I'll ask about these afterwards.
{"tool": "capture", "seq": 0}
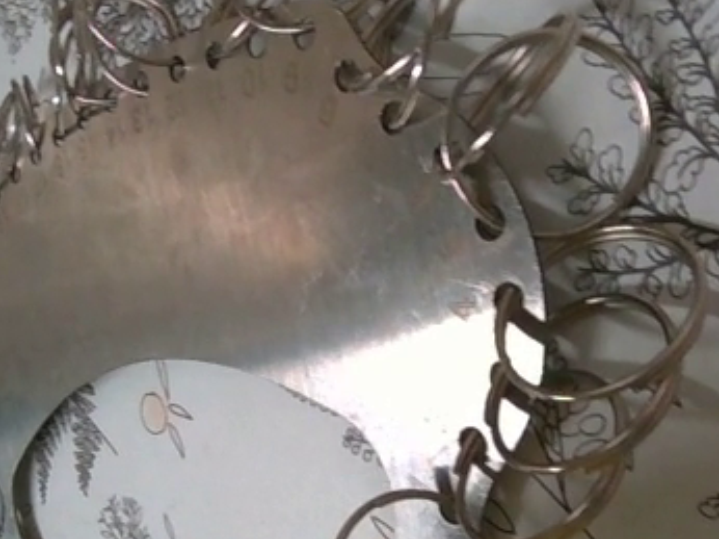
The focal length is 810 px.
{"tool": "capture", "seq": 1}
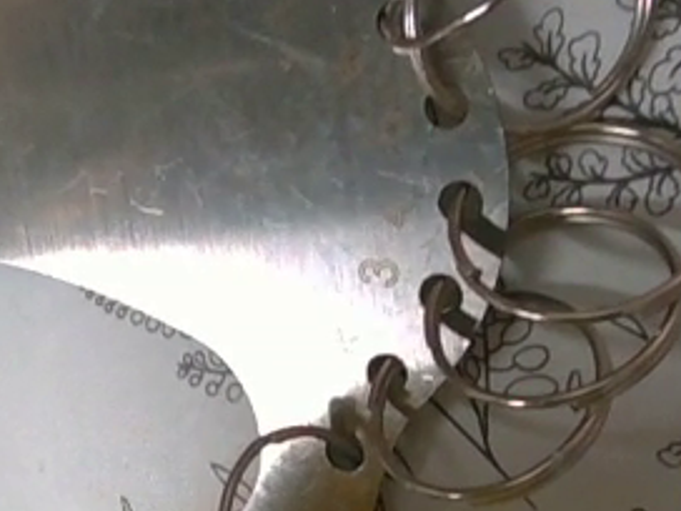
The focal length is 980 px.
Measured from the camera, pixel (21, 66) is 11.4 centimetres away.
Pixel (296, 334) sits 10.4 centimetres from the camera.
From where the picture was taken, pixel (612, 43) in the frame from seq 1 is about 9.7 centimetres away.
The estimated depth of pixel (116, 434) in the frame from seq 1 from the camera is 11.6 centimetres.
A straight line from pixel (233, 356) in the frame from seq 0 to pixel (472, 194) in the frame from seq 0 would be 5.1 centimetres long.
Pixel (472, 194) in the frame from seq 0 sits 9.6 centimetres from the camera.
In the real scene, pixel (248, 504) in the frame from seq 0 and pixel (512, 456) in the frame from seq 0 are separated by 5.5 centimetres, point to point.
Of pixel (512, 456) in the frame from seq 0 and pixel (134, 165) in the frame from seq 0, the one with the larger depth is pixel (134, 165) in the frame from seq 0.
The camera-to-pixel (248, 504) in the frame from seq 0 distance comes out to 13.3 centimetres.
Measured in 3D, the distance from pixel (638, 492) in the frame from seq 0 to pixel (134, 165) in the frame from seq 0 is 9.5 centimetres.
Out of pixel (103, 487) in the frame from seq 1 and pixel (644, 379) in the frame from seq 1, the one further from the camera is pixel (103, 487) in the frame from seq 1.
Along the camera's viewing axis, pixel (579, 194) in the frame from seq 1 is 9.8 centimetres out.
